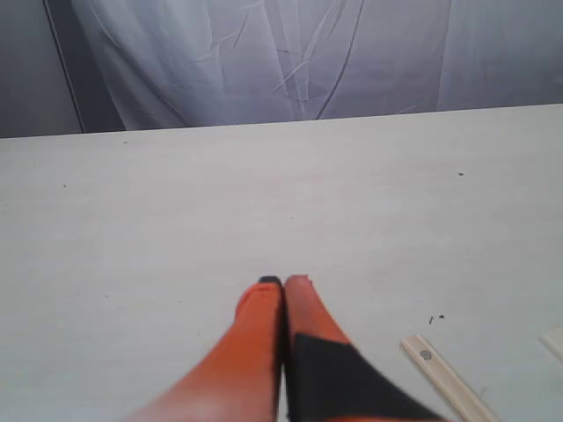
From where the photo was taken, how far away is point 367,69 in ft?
2.596

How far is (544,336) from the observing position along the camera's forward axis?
0.328 meters

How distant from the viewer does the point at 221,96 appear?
2.691 ft

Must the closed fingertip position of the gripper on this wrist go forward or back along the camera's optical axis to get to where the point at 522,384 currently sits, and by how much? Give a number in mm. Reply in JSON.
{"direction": "forward", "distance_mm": 176}

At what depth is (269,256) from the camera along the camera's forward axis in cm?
41.6

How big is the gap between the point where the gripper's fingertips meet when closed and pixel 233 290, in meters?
0.270

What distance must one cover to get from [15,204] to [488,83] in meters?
0.791

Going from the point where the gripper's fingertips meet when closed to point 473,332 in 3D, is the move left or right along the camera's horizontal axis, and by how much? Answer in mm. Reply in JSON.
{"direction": "right", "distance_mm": 146}

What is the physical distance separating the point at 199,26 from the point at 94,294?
0.527 meters

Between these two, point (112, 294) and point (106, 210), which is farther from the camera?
point (106, 210)

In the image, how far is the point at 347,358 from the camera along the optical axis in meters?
0.077

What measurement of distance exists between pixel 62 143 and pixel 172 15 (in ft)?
0.943

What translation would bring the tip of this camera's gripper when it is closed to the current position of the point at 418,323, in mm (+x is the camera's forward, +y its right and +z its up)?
(223, 107, -72)

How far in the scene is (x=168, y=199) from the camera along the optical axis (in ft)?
1.671

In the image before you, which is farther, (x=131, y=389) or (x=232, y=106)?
(x=232, y=106)

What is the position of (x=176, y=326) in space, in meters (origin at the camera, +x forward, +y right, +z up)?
(0.349, -0.083, -0.109)

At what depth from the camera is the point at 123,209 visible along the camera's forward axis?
493 mm

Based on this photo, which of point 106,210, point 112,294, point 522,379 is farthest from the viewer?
point 106,210

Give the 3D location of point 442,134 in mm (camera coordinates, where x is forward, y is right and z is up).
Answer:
(630, 236, 82)

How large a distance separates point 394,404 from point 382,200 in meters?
0.441

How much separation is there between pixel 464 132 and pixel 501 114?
102 millimetres

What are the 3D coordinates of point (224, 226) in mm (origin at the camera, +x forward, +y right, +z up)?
(459, -59, -37)

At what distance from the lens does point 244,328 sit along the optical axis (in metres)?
0.087

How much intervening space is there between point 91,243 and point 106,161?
0.608ft

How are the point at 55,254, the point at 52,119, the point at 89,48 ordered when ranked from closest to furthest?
the point at 55,254 → the point at 89,48 → the point at 52,119

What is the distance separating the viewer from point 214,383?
0.223 ft

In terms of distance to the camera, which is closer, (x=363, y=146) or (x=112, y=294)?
(x=112, y=294)
